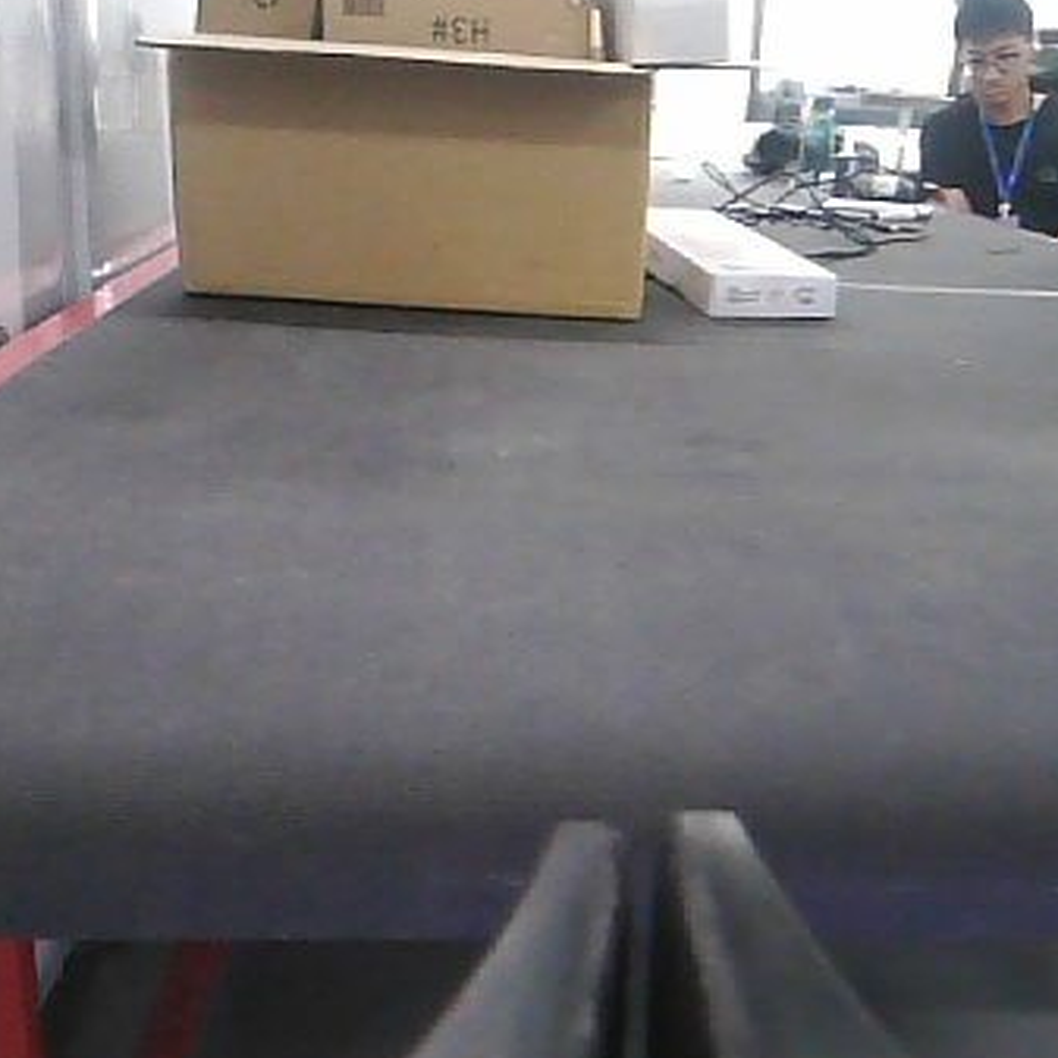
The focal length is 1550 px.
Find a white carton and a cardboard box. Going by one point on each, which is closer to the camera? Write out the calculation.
White carton: pixel (717, 259), depth ~ 167.5 cm
Cardboard box: pixel (365, 177), depth ~ 149.7 cm
Compare the depths: 149.7 < 167.5
Closer to the camera: cardboard box
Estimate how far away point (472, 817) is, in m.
0.61
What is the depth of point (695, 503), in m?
0.95
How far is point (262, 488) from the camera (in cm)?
92.1
